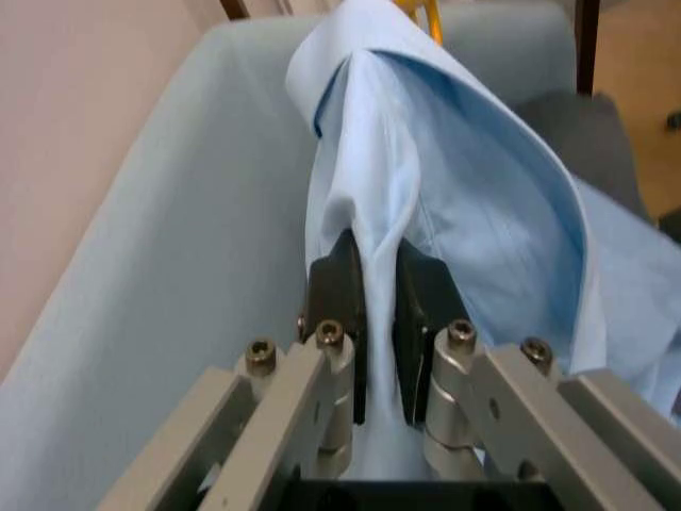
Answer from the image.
Q1. camera to point (138, 112) distance pls
Reply in plain English.
A1. From the viewpoint of this photo, point (138, 112) is 60.9 cm away.

Q2. In this picture, how far from the camera is point (391, 204)? Reply in plain English.
A2. Point (391, 204) lies at roughly 13.5 cm from the camera.

Q3. How far away does point (259, 105) sit from the point where this was shot? Reply in plain English.
A3. In this image, the depth of point (259, 105) is roughly 73.2 cm.

Q4. Find the real distance, not the image one, between point (391, 204) and point (244, 39). Reply in plain English.
A4. Measured in 3D, the distance from point (391, 204) to point (244, 39) is 68.6 cm.

